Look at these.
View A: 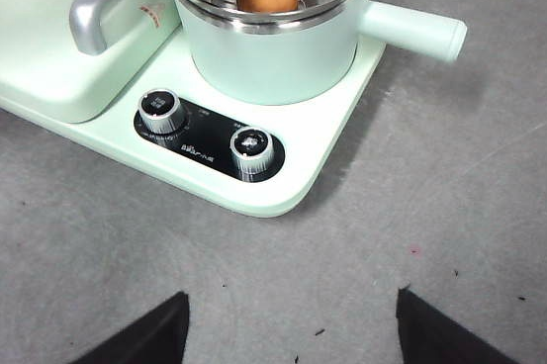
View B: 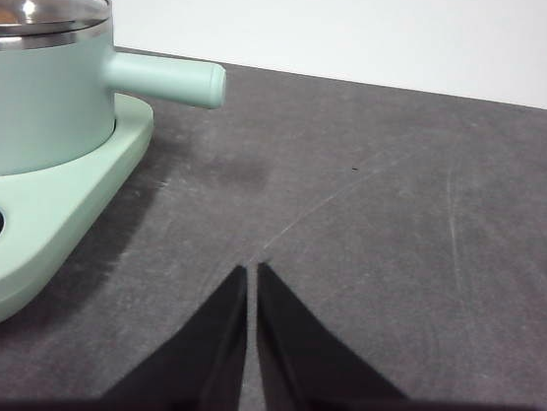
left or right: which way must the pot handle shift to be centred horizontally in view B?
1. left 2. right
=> 2
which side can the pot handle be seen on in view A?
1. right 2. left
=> 1
